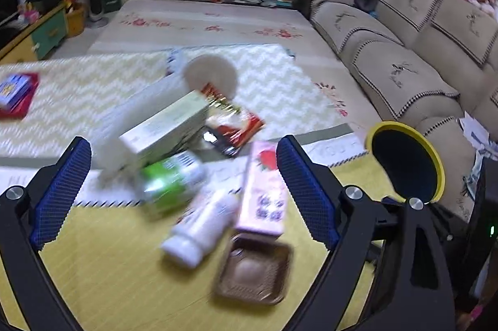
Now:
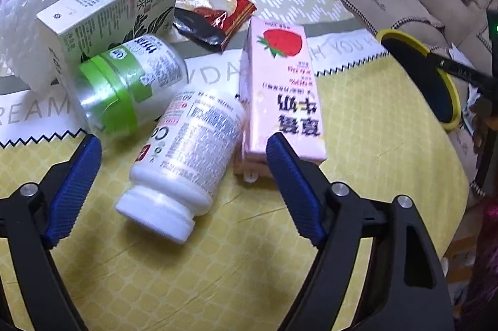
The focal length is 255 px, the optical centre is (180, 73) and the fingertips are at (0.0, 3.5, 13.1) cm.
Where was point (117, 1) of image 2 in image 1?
[170, 132]
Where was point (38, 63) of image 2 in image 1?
[116, 158]
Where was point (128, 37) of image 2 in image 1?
[174, 149]
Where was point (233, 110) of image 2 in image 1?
[232, 201]
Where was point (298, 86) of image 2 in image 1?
[274, 190]
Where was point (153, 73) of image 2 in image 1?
[189, 178]
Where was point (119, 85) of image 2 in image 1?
[168, 183]
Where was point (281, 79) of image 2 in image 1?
[264, 185]
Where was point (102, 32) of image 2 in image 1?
[160, 149]
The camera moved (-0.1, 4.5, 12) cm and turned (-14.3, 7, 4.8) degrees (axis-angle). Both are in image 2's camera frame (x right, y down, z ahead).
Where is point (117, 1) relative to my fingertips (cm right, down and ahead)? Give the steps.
Same point in image 1: (170, 132)
Lens distortion: too large to triangulate
Estimated depth ~ 15.7 cm
Right of the camera ~ -4.1 cm
Down from the camera ~ -4.7 cm
Offset = (right, down, depth) - fingertips = (-4.1, -4.7, 15.7) - (0.0, 3.5, 13.1) = (-4.1, -8.2, 2.6) cm
Would the fingertips close on that exact spot? no
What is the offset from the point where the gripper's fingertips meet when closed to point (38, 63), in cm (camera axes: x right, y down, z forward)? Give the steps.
Same point in image 1: (116, 158)
Lens distortion: too large to triangulate
Estimated depth ~ 16.7 cm
Right of the camera ~ -10.5 cm
Down from the camera ~ -0.8 cm
Offset = (right, down, depth) - fingertips = (-10.5, -0.8, 16.7) - (0.0, 3.5, 13.1) = (-10.5, -4.3, 3.6) cm
Would the fingertips close on that exact spot? no
